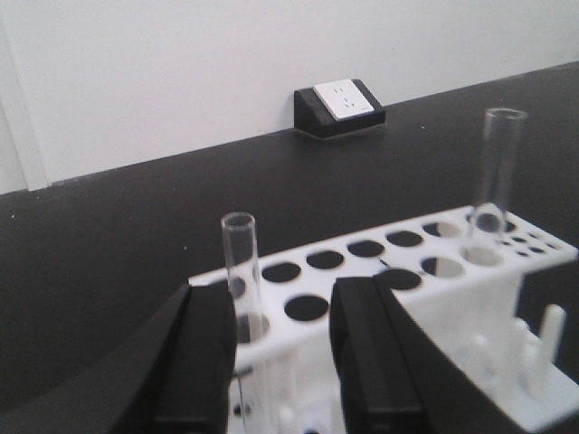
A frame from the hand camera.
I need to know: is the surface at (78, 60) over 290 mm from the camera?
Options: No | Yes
Yes
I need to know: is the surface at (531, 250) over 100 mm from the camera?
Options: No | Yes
Yes
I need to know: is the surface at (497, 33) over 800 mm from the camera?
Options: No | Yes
Yes
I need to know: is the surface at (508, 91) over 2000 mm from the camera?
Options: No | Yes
No
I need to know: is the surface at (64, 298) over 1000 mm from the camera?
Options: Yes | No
No
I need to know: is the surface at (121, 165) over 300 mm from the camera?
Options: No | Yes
Yes
